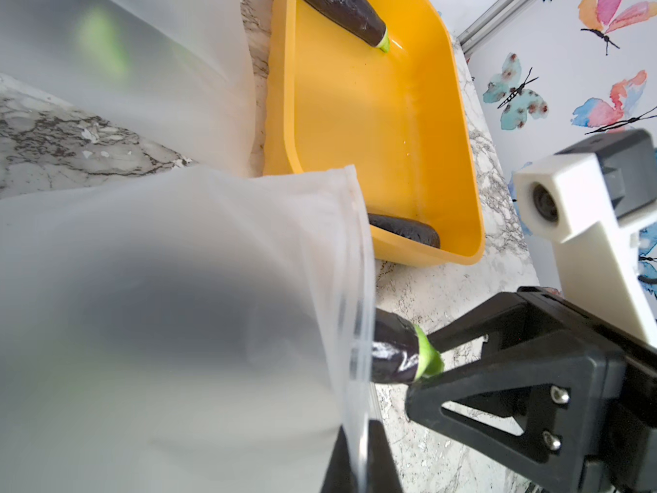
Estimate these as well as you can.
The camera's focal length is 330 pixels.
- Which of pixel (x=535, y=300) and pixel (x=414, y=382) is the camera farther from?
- pixel (x=535, y=300)
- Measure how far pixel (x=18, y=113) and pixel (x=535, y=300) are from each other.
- 30.1 centimetres
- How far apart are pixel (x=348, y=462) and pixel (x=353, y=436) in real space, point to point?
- 0.6 centimetres
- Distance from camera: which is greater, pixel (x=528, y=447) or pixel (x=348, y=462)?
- pixel (x=528, y=447)
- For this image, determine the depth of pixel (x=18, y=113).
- 19.9 centimetres
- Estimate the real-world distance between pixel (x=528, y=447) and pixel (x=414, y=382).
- 5.3 centimetres
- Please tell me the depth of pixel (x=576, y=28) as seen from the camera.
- 58.0 centimetres
